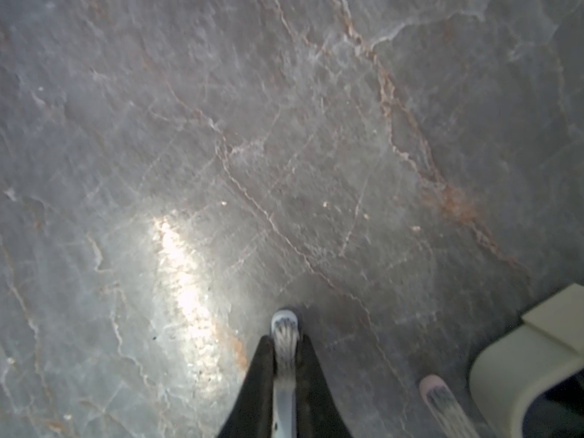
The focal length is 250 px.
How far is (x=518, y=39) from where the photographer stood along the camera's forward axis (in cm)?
8.7

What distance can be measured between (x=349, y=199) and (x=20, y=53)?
0.142m

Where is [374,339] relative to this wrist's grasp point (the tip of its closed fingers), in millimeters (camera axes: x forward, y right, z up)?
(1, 36, 5)

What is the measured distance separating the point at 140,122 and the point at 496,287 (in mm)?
147

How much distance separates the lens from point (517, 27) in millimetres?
87

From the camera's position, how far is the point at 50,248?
0.098m

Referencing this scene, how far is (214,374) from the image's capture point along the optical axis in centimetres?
10.1

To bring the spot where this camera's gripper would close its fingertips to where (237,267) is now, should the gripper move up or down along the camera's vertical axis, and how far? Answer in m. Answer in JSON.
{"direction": "up", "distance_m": 0.031}

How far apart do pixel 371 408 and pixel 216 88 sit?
0.131 metres

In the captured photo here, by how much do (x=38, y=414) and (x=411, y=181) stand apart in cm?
18.2

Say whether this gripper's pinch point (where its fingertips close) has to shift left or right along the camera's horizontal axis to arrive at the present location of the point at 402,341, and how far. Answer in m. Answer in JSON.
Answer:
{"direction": "right", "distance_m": 0.046}

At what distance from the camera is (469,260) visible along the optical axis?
9.4 cm

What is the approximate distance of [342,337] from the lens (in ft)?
0.321

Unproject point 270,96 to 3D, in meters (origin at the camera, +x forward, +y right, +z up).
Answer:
(0.091, -0.008, 0.043)

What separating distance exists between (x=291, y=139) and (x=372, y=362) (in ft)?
0.282

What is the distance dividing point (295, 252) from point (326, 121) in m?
0.047

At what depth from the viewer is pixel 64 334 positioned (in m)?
0.101

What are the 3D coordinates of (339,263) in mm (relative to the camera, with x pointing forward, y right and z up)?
(95, 18, -16)

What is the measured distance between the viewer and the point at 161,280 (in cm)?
9.8

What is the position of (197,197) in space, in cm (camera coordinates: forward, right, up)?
(9.5, -3.7, 0.8)

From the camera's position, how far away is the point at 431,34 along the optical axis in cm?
8.8

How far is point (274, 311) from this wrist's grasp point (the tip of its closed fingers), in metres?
0.015
